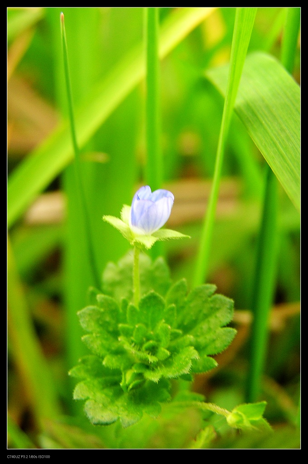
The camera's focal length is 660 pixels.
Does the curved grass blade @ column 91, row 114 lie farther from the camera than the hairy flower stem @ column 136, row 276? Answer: Yep.
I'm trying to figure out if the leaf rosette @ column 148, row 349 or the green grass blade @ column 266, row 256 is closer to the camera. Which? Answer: The leaf rosette.
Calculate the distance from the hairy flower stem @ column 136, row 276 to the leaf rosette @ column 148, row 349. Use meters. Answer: 0.011 m.
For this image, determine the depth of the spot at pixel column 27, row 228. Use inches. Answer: 6.1 in.
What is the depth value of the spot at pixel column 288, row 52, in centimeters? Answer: 11.3 cm.
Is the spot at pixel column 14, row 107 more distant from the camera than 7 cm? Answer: Yep.
